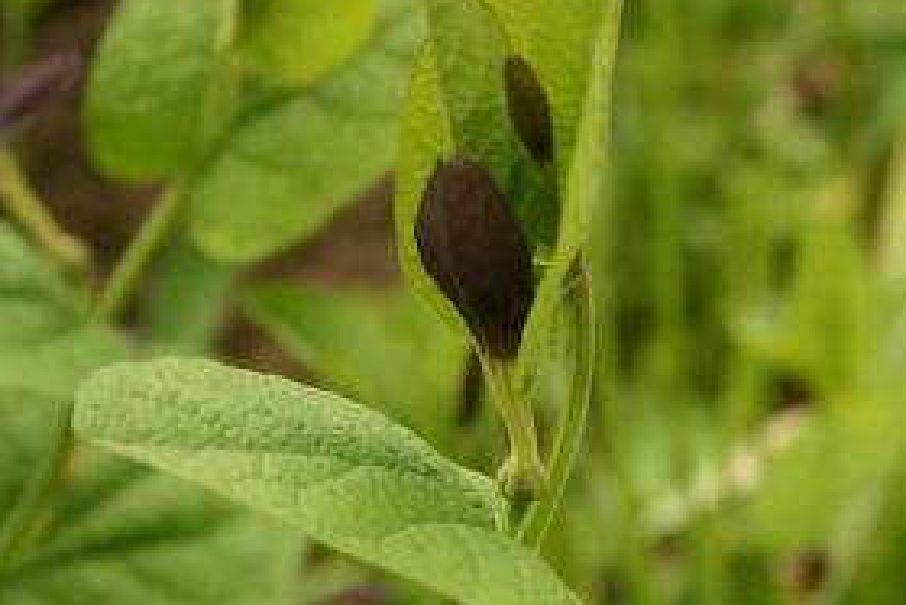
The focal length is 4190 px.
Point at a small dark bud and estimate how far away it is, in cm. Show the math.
Pixel: (477, 253)
Opposite edges: (448, 156), (509, 357)
Size in pixels = √((509 - 448)² + (357 - 156)²) = 210 px
Physical size ≈ 1.3 cm
Distance = focal length · physical size / size in pixels = 4190 · 1.3 / 210 = 25.9 cm
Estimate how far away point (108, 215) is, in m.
0.51
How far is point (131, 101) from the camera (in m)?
0.35
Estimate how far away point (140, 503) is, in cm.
38.5
